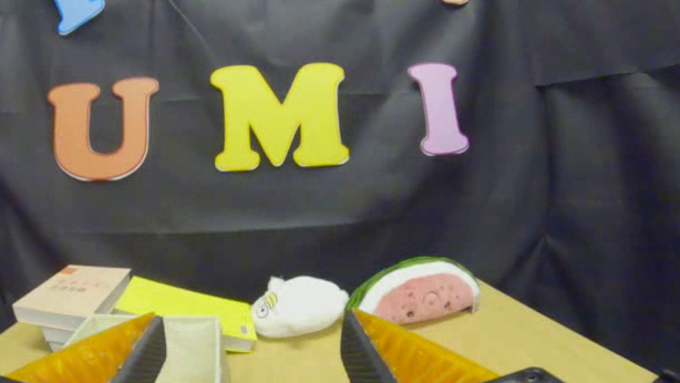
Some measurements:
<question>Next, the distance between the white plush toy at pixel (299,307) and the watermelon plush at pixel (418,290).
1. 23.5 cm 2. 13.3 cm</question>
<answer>1</answer>
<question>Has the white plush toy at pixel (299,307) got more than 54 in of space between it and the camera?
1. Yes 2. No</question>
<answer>2</answer>
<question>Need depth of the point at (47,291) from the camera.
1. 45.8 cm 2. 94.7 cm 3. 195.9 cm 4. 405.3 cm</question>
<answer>1</answer>
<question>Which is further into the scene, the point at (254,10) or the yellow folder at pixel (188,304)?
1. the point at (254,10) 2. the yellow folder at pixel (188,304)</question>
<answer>1</answer>
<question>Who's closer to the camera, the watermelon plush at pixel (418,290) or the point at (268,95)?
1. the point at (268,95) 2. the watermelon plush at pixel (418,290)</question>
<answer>2</answer>
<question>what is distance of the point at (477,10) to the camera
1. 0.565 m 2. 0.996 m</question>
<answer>2</answer>
